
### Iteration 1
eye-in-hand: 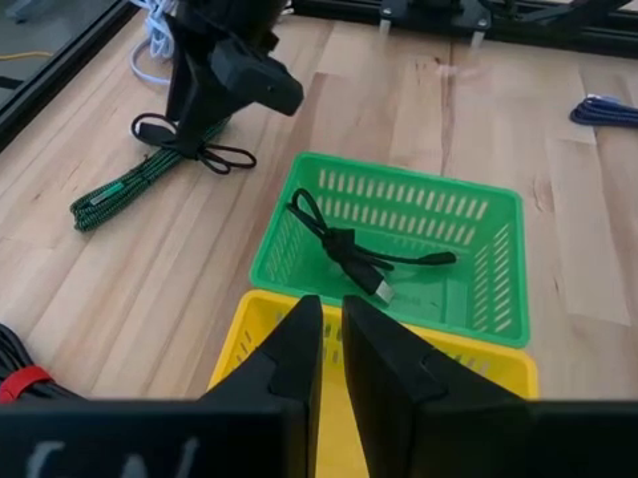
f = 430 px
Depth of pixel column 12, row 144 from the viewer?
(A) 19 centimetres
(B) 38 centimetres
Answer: B
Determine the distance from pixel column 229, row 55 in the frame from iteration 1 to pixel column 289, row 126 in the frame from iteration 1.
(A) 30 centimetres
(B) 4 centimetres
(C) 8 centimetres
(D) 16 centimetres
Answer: D
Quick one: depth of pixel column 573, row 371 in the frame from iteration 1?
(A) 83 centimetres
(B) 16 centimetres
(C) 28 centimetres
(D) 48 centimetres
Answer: C

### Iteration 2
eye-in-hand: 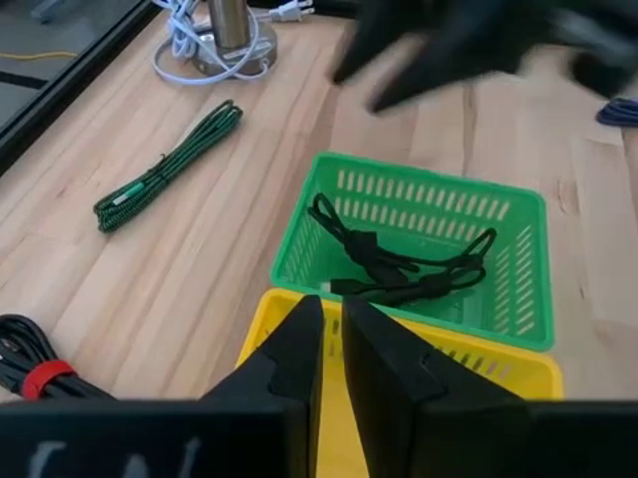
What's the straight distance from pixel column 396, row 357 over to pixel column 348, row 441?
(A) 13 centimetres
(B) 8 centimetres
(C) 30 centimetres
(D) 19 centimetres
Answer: D
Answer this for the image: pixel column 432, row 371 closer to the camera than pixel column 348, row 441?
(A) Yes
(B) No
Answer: A
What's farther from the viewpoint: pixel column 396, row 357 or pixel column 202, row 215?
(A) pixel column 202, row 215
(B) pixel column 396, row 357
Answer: A

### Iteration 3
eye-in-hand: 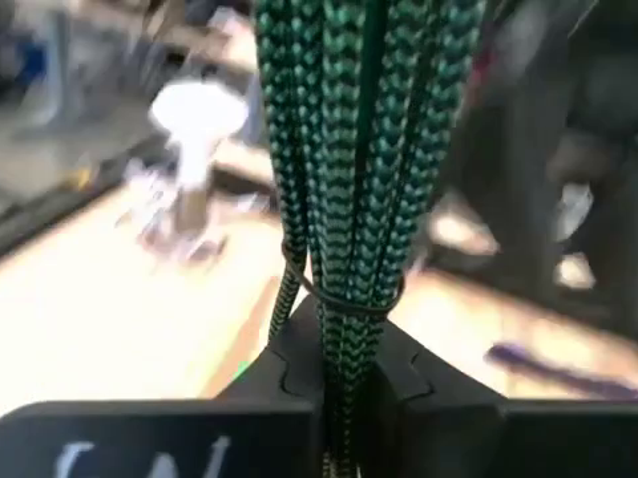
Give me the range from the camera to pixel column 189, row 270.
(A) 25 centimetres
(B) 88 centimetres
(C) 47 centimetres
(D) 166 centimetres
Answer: C
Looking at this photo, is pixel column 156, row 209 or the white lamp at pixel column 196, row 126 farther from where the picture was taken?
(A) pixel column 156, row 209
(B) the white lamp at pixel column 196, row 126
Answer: A

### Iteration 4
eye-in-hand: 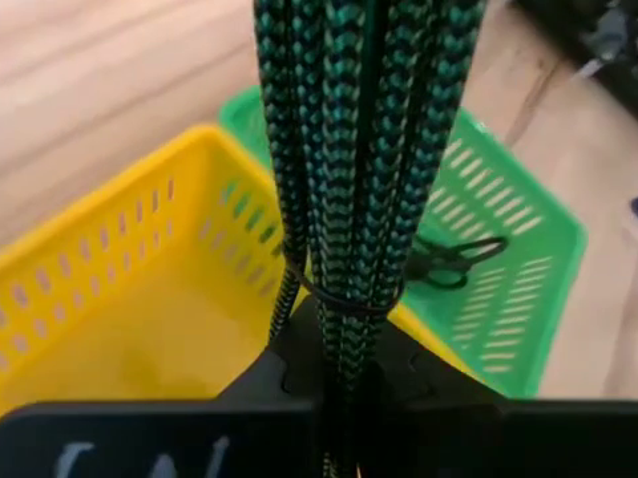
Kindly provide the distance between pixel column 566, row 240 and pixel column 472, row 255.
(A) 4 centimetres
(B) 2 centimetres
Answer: A
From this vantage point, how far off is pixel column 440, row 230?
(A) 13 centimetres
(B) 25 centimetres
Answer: B
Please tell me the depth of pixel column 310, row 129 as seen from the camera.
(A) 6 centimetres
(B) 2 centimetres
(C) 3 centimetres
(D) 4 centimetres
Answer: A

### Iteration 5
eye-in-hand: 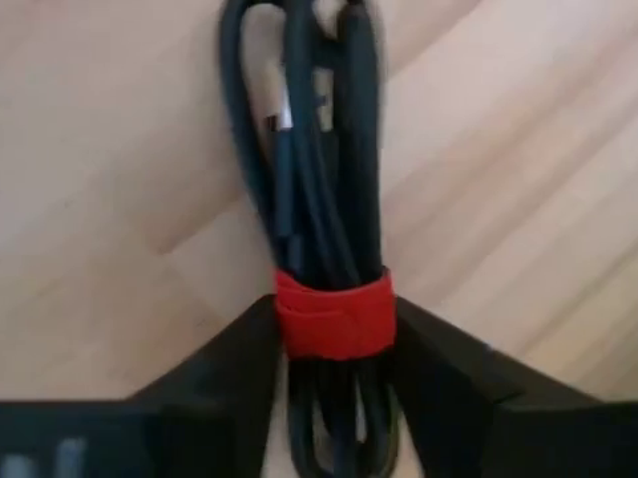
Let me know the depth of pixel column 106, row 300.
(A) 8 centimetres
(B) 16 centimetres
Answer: A
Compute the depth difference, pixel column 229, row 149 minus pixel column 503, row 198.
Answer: -2 centimetres

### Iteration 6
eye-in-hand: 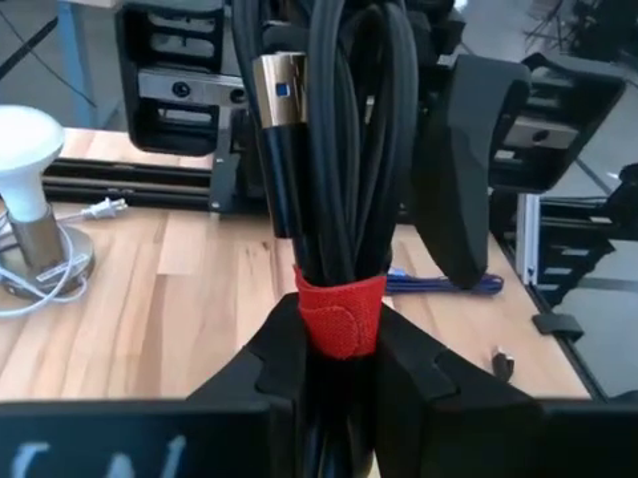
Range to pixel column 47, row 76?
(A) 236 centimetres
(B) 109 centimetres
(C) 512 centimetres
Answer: A
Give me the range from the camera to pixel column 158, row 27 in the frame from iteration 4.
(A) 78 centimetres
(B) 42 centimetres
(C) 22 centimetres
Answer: C
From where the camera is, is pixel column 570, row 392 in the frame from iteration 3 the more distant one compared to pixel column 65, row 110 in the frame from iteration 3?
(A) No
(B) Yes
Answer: A
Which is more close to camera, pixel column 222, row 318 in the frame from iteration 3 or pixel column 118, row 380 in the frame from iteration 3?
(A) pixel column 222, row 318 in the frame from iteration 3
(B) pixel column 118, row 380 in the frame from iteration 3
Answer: B
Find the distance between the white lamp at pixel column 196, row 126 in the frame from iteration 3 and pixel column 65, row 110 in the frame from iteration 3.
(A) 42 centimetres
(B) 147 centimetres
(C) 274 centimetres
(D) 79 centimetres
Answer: C
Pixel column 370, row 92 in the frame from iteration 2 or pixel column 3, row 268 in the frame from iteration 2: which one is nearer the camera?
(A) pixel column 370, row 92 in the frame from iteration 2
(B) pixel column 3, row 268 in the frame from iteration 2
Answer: B
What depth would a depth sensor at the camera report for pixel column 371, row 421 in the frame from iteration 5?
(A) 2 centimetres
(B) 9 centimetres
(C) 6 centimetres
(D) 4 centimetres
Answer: B
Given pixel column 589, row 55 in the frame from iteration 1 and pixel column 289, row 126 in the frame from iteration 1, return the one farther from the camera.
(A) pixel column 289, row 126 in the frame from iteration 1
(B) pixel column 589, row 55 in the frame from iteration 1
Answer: B
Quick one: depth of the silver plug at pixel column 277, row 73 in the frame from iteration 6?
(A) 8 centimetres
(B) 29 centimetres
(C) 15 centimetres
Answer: A
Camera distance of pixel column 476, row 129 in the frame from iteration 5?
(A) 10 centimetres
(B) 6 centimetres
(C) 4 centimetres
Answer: A
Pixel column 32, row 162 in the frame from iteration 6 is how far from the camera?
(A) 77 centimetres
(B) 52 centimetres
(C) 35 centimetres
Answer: C
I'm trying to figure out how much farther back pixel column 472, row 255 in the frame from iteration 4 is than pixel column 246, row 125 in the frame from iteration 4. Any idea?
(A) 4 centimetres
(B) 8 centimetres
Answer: B
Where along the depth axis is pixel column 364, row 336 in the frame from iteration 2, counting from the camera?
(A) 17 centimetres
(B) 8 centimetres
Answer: B
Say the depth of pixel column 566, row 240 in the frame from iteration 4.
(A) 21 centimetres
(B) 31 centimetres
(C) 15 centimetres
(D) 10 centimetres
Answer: A
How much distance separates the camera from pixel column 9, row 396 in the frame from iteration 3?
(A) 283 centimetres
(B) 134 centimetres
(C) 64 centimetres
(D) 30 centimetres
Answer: D
